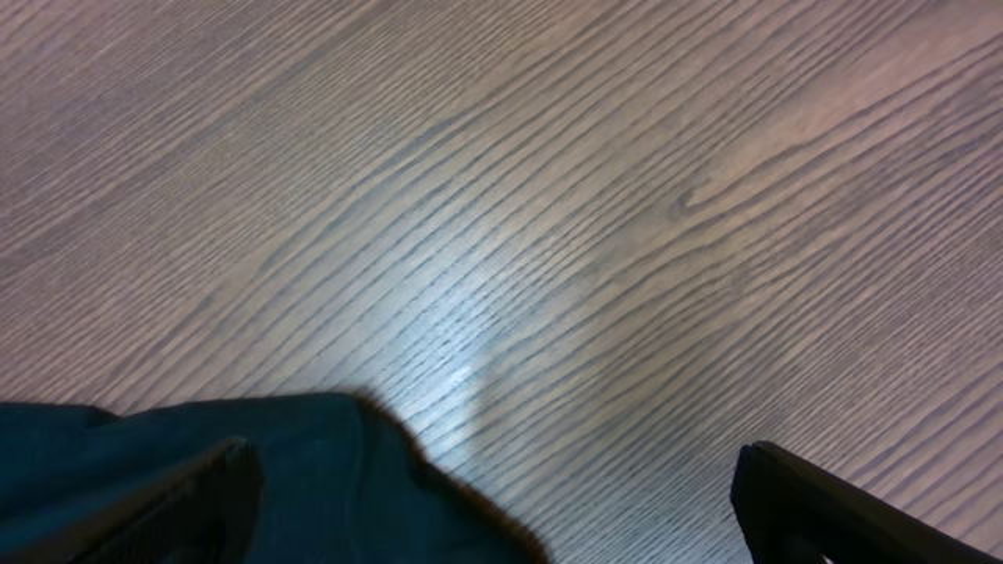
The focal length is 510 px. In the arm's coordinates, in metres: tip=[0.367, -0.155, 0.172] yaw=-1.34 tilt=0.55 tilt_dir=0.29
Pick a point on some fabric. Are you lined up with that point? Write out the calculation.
Fabric: at (361, 506)
Where the gripper would land: (511, 384)
Offset right in the picture ≈ -0.077 m
Offset up in the picture ≈ -0.063 m
Picture right, in the arm's axes = (cos(yaw), sin(yaw)) = (cos(-1.34), sin(-1.34)) = (0.229, -0.973)
Picture up, in the arm's axes = (-sin(yaw), cos(yaw)) = (0.973, 0.229)
Move = offset right × picture right + offset up × picture up = -0.077 × (0.229, -0.973) + (-0.063) × (0.973, 0.229) = (-0.079, 0.060) m
Target = tip + move = (0.367, -0.155) + (-0.079, 0.060) = (0.288, -0.095) m
Distance to move = √((-0.079)² + 0.060²) = 0.099 m
Lined up (within 0.02 m)? 0.099 ≥ 0.02, so no
